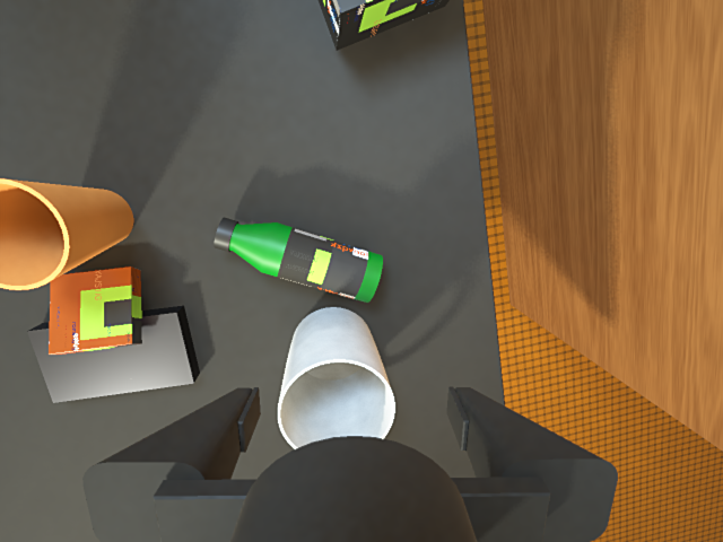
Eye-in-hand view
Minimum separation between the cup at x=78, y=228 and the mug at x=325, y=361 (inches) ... 7
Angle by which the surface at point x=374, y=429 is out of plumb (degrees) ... 0
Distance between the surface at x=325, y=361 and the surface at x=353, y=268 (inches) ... 4
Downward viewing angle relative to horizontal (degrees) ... 74
